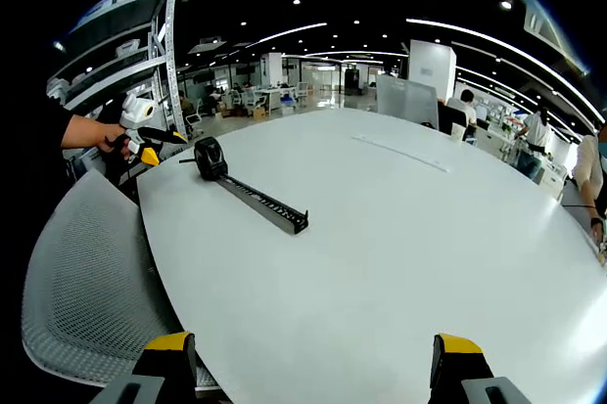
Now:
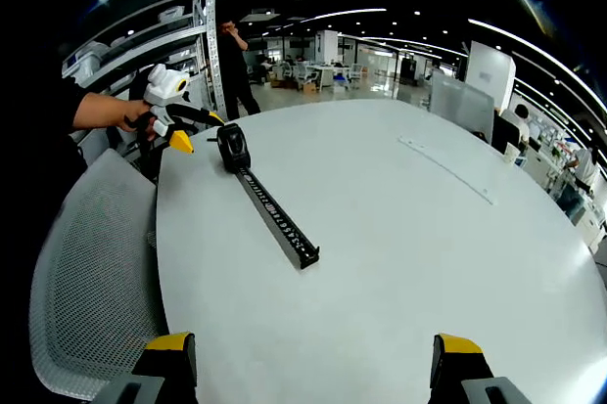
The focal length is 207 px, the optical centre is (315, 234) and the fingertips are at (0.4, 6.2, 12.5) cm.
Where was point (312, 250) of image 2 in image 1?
[301, 217]
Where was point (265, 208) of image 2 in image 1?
[252, 198]
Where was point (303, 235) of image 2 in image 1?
[290, 208]
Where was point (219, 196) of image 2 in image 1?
[203, 199]
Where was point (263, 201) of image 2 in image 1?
[248, 193]
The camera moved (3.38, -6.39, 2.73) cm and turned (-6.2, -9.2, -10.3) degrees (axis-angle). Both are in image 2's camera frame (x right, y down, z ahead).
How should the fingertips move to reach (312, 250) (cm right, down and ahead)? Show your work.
Match in image 1: (301, 217)
Lens distortion: small
Without the rotation = (301, 217) rotated by (6.2, 9.2, 10.3) degrees = (340, 195)
Parallax in y = 195 - 250 = -55 px
Pixels from centre = 195 - 234 = -39 px
Depth = (focal length × move down - pixels from centre × move ahead) / parallax = (207 × (-6.39) - (-39) × 2.73) / (-55) = (-1322.73 - (-106.47)) / (-55) = -1216.26 / (-55) = 22.1 cm
Right of the camera = (x - centre x) × depth / focal length = (312 - 315) × 22.1 / 207 = -0.3 cm
Down from the camera = (y - centre y) × depth / focal length = (250 - 234) × 22.1 / 207 = 1.7 cm
Offset = (right, down, depth) - fingertips = (-0.3, 1.7, 22.1) - (0.4, 6.2, 12.5) = (-0.7, -4.5, 9.6) cm
Between the fingers? no
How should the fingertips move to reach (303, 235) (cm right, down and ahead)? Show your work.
Match in image 1: (290, 208)
Lens distortion: small
Without the rotation = (290, 208) rotated by (6.2, 9.2, 10.3) degrees = (330, 184)
Parallax in y = 184 - 235 = -51 px
Pixels from centre = 184 - 234 = -50 px
Depth = (focal length × move down - pixels from centre × move ahead) / parallax = (207 × (-6.39) - (-50) × 2.73) / (-51) = (-1322.73 - (-136.5)) / (-51) = -1186.23 / (-51) = 23.3 cm
Right of the camera = (x - centre x) × depth / focal length = (303 - 315) × 23.3 / 207 = -1.4 cm
Down from the camera = (y - centre y) × depth / focal length = (235 - 234) × 23.3 / 207 = 0.1 cm
Offset = (right, down, depth) - fingertips = (-1.4, 0.1, 23.3) - (0.4, 6.2, 12.5) = (-1.8, -6.1, 10.8) cm
Between the fingers? no
